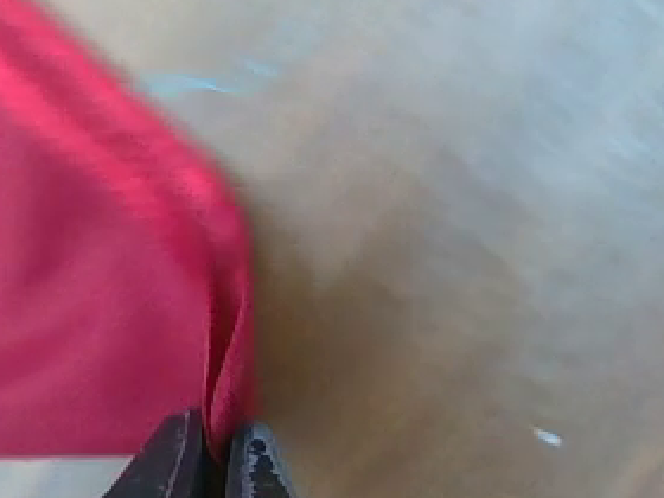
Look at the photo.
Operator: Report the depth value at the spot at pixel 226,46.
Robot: 15.1 centimetres
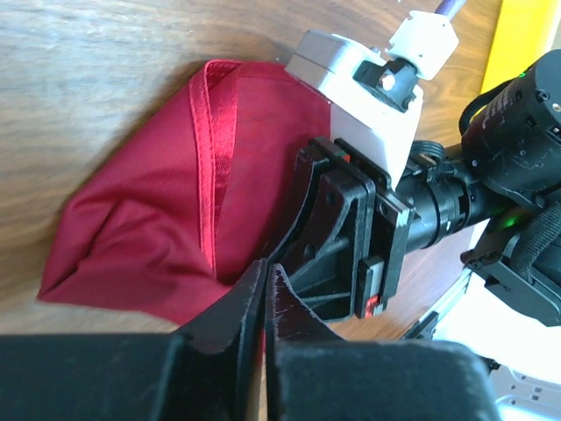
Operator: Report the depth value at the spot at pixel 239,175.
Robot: 19.8 centimetres
